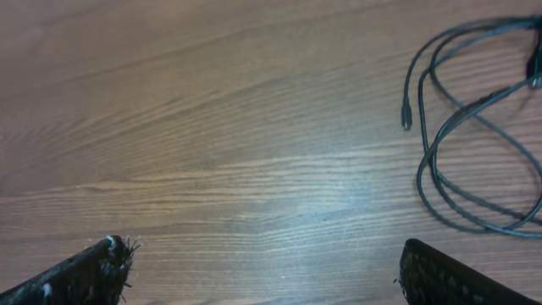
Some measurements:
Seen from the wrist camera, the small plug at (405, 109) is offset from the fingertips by 164 mm right.
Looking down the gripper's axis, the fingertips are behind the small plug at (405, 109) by 252 mm.
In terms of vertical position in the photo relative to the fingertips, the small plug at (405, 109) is further up.
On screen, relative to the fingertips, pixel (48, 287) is lower.
